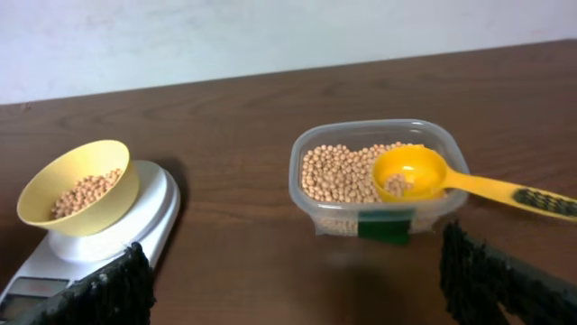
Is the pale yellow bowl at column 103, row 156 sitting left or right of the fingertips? Left.
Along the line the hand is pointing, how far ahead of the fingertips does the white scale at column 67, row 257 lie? ~16.0 cm.
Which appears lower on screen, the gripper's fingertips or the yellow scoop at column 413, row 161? The gripper's fingertips.
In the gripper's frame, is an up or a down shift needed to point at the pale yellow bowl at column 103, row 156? Down.
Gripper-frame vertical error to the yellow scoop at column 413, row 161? Down by 4.5 cm.
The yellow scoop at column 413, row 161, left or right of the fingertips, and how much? Right by 12.1 cm.
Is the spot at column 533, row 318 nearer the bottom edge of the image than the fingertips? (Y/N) Y.
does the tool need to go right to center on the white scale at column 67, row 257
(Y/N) N.
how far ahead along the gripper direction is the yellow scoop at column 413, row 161 ~18.3 cm.
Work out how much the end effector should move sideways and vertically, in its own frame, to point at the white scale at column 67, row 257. Left by 23.0 cm; down by 14.7 cm.
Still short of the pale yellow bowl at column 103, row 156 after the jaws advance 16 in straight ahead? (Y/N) N.
